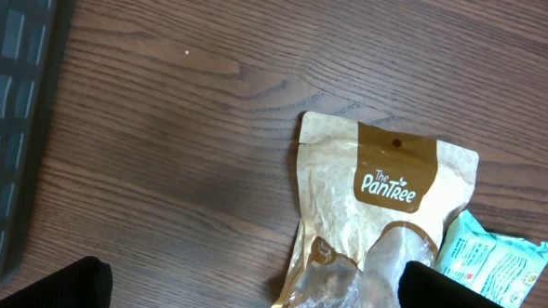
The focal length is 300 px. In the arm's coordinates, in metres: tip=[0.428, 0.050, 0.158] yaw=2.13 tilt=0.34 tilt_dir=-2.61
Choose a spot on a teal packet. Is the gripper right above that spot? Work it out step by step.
Teal packet: at (493, 261)
Where the gripper would land: (248, 185)
Offset right in the image ~ 0.196 m
Offset up in the image ~ -0.054 m
Image right, in the arm's axes = (cos(yaw), sin(yaw)) = (cos(2.13), sin(2.13)) = (-0.531, 0.848)
Image up, in the arm's axes = (-sin(yaw), cos(yaw)) = (-0.848, -0.531)
Move = offset right * image right + offset up * image up = 0.196 * (-0.531, 0.848) + (-0.054) * (-0.848, -0.531) = (-0.058, 0.195) m
New position = tip + move = (0.428, 0.050) + (-0.058, 0.195) = (0.370, 0.245) m
Length of the move = sqrt((-0.058)**2 + 0.195**2) = 0.203 m
Lined up (within 0.02 m)? 0.203 >= 0.02, so no
